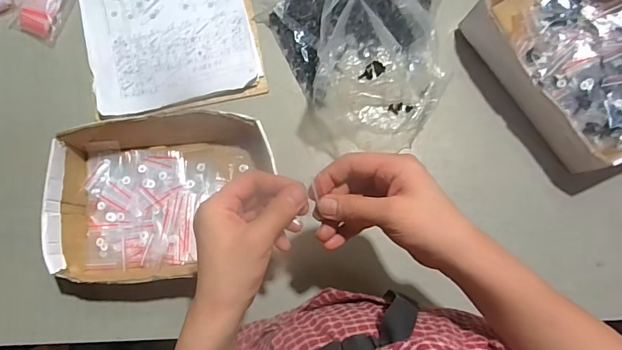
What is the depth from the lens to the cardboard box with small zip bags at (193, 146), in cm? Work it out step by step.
Opposite edges: (47, 170), (275, 170)
Actual size parallel to the image plane ≈ 26.7 cm
Size in the image = 275 - 47 = 228 px
Focal length ≈ 420 px
Distance from the camera = focal length · actual size / size in the image = 420 · 26.7 / 228 = 49.2 cm
